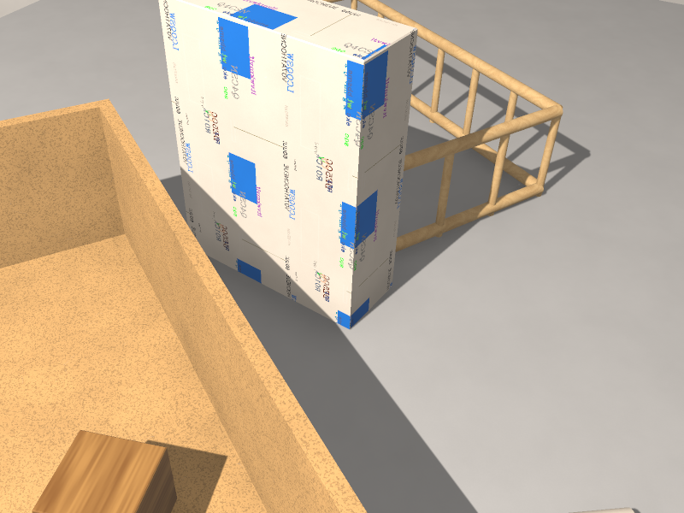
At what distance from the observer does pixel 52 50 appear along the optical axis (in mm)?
875

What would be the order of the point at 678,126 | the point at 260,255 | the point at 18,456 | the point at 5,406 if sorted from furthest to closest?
1. the point at 678,126
2. the point at 260,255
3. the point at 5,406
4. the point at 18,456

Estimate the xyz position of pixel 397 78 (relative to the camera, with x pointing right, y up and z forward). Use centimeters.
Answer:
(3.3, 10.7, 43.9)

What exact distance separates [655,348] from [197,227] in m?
0.355

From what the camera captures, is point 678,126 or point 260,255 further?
point 678,126

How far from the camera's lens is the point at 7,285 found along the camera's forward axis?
0.553m

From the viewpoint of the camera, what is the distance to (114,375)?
0.489 m

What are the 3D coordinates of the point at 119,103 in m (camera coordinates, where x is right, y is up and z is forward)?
(-0.238, 0.164, 0.782)

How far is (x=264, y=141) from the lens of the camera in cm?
48.0

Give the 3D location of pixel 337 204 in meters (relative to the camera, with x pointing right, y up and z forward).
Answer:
(-0.003, 0.033, 0.471)

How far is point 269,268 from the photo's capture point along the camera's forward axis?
1.808ft

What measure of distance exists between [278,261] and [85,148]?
16.6 centimetres

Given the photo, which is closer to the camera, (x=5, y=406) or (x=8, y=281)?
(x=5, y=406)

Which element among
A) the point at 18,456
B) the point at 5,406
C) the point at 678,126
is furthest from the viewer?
the point at 678,126

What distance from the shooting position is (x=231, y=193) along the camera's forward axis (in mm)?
531

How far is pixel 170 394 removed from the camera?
18.85 inches

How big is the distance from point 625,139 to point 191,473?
1.830 feet

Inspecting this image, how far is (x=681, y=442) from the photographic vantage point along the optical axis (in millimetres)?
466

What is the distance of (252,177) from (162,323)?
0.410 ft

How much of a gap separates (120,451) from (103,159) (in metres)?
0.254

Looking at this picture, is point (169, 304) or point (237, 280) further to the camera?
point (237, 280)

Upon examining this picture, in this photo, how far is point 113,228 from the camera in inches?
23.52

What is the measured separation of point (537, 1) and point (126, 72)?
0.588m
